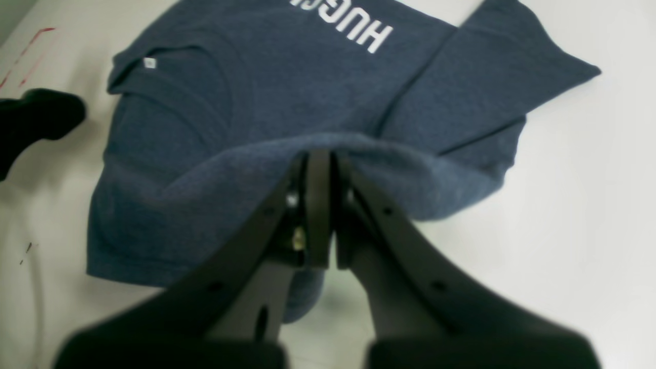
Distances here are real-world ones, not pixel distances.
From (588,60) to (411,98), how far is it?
0.166 metres

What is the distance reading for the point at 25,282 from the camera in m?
0.274

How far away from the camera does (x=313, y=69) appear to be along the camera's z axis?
0.913 feet

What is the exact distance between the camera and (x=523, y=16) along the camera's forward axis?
26.5cm

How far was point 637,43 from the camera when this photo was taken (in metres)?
0.250

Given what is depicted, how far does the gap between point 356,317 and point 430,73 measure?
0.712 ft

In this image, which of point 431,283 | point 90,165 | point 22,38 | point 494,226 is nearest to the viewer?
point 431,283

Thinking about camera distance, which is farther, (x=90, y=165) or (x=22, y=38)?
(x=22, y=38)

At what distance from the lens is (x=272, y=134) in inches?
10.12

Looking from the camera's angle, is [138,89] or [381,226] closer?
[381,226]

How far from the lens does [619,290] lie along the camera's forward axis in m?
0.185

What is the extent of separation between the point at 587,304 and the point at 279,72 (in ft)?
1.008

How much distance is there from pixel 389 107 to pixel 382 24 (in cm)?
10.0

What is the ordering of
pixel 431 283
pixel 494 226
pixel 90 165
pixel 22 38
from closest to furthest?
pixel 431 283, pixel 494 226, pixel 90 165, pixel 22 38

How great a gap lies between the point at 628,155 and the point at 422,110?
0.160 metres

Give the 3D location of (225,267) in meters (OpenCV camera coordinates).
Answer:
(-0.023, 0.019, 0.064)

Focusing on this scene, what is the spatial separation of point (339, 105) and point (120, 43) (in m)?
0.417

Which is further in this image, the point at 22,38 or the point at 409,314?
the point at 22,38

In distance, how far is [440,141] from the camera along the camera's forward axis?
0.755 ft

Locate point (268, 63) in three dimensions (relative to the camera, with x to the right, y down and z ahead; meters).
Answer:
(-0.060, -0.121, 0.280)

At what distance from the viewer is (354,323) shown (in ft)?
0.662

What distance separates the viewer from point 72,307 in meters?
0.254

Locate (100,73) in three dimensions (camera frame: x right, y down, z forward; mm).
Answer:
(-343, -168, 419)
